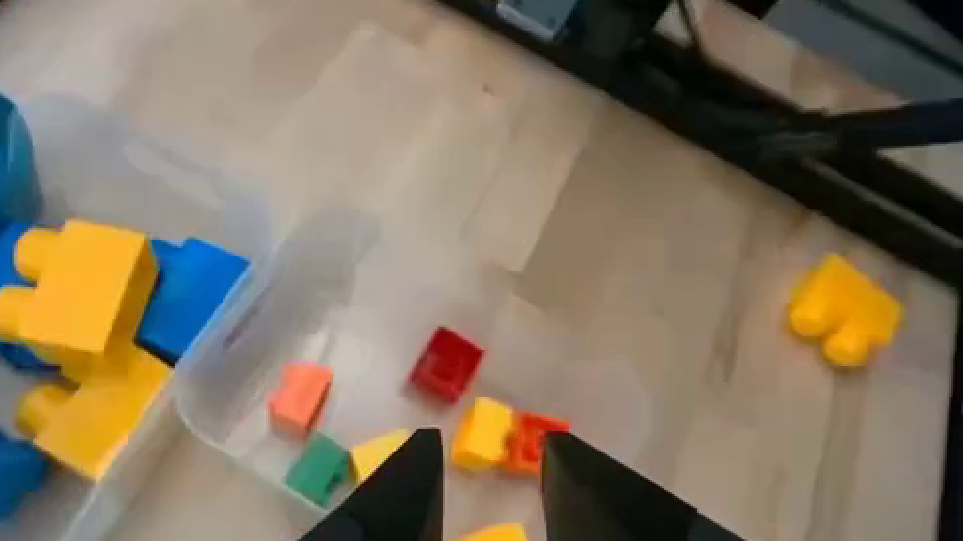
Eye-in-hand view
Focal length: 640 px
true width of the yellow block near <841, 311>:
6.9 cm
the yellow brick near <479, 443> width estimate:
2.9 cm
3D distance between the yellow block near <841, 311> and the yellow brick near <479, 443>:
28.9 cm
